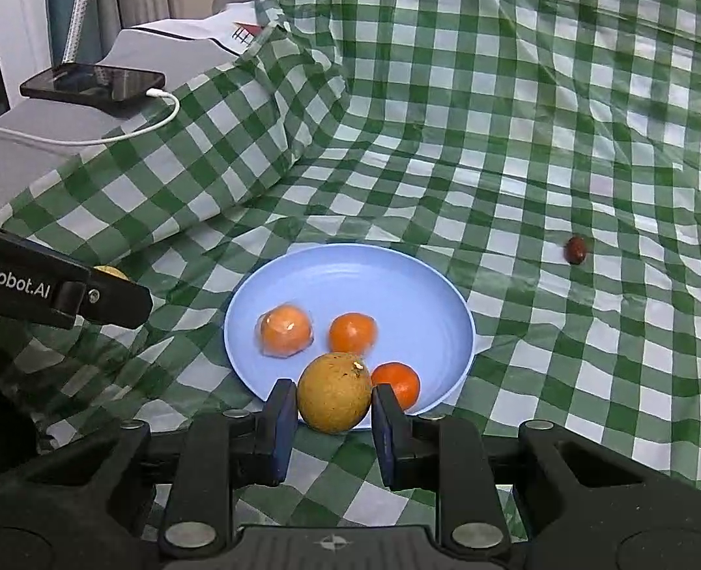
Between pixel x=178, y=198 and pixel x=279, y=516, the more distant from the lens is pixel x=178, y=198.
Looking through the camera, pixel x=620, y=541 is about 5.1 cm away.
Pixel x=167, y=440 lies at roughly 8.9 cm from the camera.
